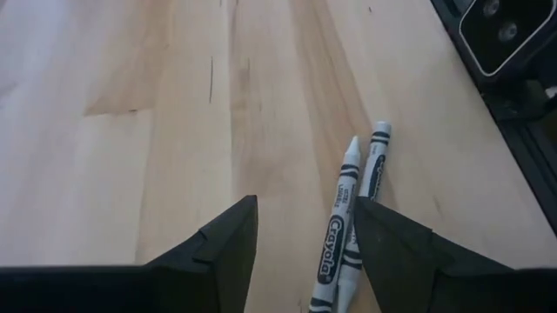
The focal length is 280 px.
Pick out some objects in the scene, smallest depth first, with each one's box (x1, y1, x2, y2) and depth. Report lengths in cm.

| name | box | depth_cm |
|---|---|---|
| white crayon | [309, 137, 360, 313] | 10.9 |
| white crayon | [337, 122, 391, 313] | 11.4 |
| black camera device | [431, 0, 557, 231] | 13.2 |

